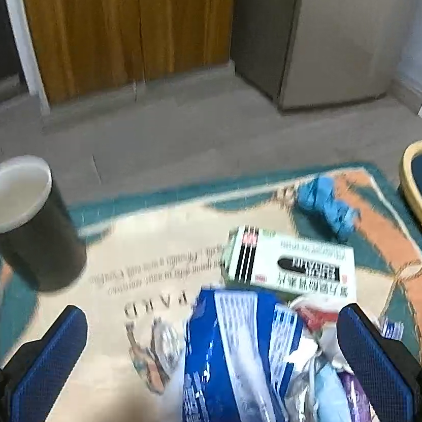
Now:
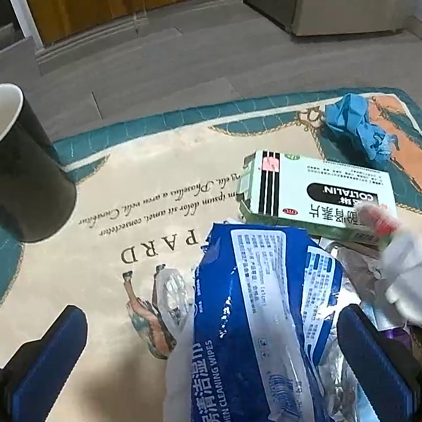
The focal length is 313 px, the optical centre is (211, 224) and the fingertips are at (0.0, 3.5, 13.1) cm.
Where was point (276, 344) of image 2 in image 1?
[248, 379]
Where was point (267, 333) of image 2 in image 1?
[240, 370]
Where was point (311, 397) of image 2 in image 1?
[275, 418]
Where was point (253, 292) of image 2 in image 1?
[230, 339]
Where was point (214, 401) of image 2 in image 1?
[199, 418]
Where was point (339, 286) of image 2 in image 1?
[300, 336]
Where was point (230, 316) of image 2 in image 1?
[212, 357]
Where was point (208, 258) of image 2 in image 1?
[196, 313]
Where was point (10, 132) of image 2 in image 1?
[43, 206]
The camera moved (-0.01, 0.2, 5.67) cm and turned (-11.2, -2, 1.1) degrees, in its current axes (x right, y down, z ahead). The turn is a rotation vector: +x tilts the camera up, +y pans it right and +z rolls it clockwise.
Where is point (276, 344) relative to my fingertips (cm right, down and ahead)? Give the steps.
Same point in image 1: (248, 379)
Lens distortion: too large to triangulate
Estimated depth ~ 14.3 cm
Right of the camera ~ 3.2 cm
Down from the camera ~ 5.8 cm
Offset = (right, down, depth) - fingertips = (3.2, 5.8, 14.3) - (0.0, 3.5, 13.1) = (3.2, 2.3, 1.2) cm
Between the fingers? no
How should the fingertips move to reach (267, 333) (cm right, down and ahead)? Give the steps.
Same point in image 1: (240, 370)
Lens distortion: too large to triangulate
Estimated depth ~ 14.5 cm
Right of the camera ~ 2.7 cm
Down from the camera ~ 5.3 cm
Offset = (right, down, depth) - fingertips = (2.7, 5.3, 14.5) - (0.0, 3.5, 13.1) = (2.7, 1.8, 1.4) cm
Between the fingers? no
